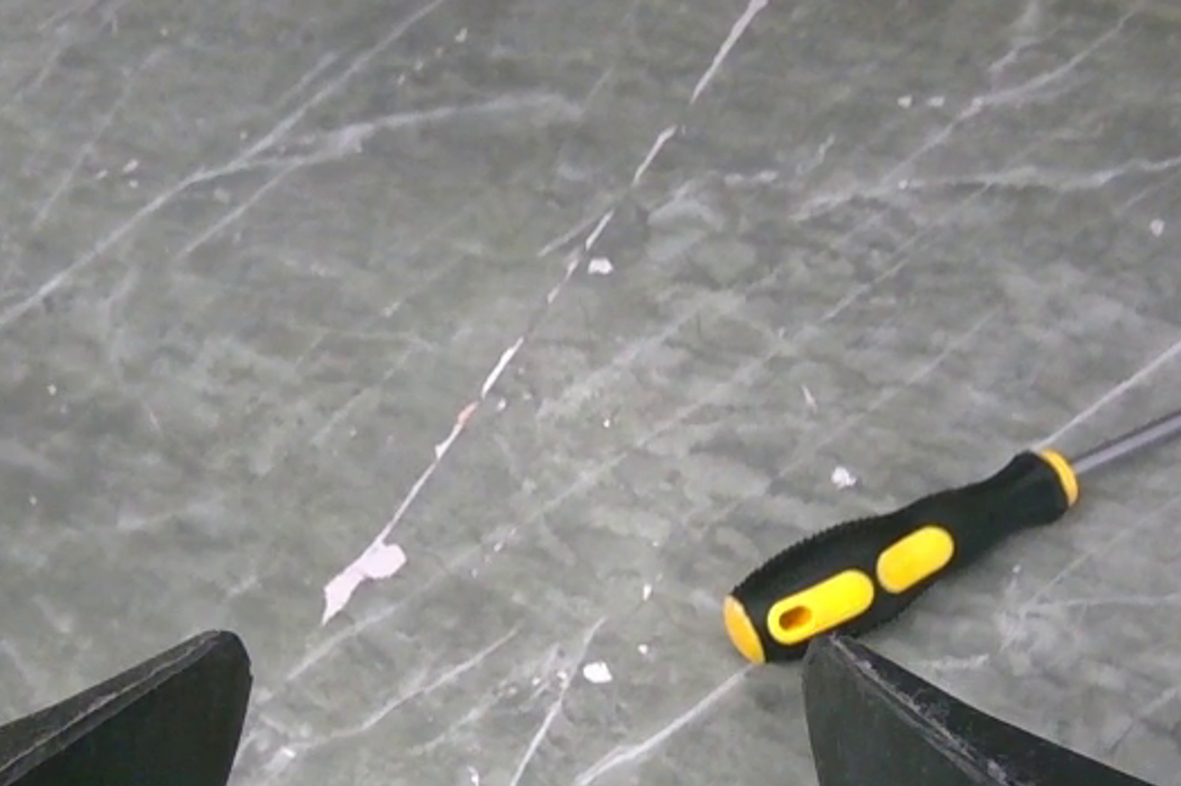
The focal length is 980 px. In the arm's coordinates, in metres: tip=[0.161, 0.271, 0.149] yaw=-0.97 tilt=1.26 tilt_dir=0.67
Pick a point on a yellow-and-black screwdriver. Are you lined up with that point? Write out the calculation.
Yellow-and-black screwdriver: at (852, 573)
Where the gripper would land if lowered straight down: (649, 779)
Error right in the image ≈ 0.059 m
Error up in the image ≈ 0.048 m
Image right, in the arm's axes = (cos(yaw), sin(yaw)) = (cos(-0.97), sin(-0.97)) = (0.565, -0.825)
Image up, in the arm's axes = (-sin(yaw), cos(yaw)) = (0.825, 0.565)
Move = error right × image right + error up × image up = 0.059 × (0.565, -0.825) + 0.048 × (0.825, 0.565) = (0.073, -0.022) m
Goal = tip + move = (0.161, 0.271) + (0.073, -0.022) = (0.234, 0.249) m
Distance to move = √(0.073² + (-0.022)²) = 0.076 m
Lined up (within 0.02 m)? 0.076 ≥ 0.02, so no
